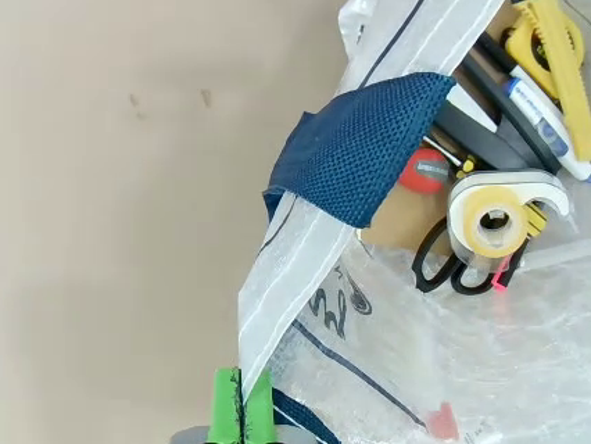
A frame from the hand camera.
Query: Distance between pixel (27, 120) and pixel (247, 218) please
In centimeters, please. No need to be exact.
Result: Somewhere around 21 centimeters.
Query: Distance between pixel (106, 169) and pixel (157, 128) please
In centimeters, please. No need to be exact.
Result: Somewhere around 6 centimeters.
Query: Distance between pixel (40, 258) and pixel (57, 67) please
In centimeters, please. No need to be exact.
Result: Somewhere around 17 centimeters.
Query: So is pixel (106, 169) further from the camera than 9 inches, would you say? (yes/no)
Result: yes
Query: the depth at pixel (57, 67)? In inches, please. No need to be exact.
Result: Roughly 14 inches from the viewpoint.
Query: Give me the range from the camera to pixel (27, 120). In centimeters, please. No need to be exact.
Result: The depth is 38 centimeters.
